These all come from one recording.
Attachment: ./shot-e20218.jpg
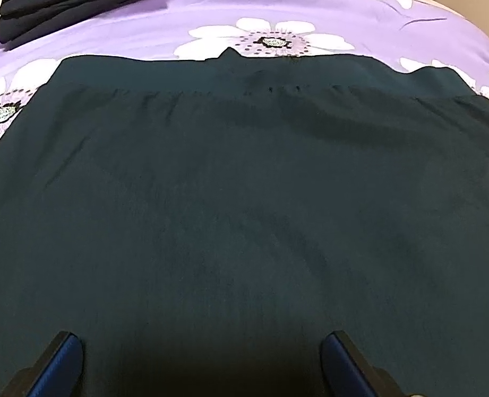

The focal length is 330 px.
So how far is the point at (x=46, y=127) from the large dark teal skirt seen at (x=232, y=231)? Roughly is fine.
15 centimeters.
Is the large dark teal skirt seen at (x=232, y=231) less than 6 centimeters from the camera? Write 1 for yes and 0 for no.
0
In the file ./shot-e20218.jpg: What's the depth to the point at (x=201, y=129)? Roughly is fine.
20 centimeters.
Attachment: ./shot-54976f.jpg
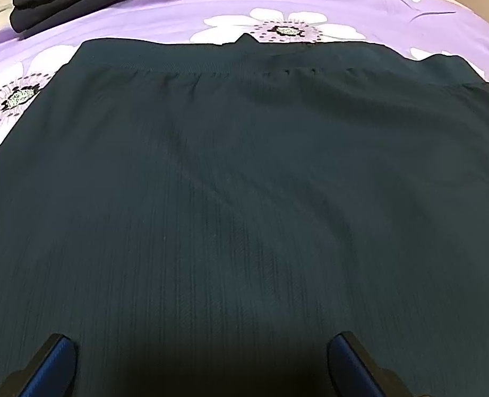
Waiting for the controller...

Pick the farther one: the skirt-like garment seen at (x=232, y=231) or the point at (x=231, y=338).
The skirt-like garment seen at (x=232, y=231).
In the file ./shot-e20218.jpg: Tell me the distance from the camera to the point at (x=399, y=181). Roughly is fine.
18 centimeters.
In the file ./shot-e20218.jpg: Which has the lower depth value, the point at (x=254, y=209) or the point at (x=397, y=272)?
The point at (x=397, y=272).
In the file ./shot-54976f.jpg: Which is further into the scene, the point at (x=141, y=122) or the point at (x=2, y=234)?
The point at (x=141, y=122).
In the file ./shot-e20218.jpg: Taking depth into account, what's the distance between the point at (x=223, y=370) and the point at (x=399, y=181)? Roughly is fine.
14 centimeters.
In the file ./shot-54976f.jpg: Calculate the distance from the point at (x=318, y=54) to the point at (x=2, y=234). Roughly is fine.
27 centimeters.
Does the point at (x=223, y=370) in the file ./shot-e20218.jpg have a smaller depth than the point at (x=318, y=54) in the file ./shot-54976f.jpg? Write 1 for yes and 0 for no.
1
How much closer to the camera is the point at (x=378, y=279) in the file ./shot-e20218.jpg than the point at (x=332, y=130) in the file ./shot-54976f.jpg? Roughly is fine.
6 centimeters.
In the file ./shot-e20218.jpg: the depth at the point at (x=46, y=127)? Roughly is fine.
19 centimeters.
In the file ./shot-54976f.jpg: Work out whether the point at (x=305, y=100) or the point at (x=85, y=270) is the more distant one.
The point at (x=305, y=100).
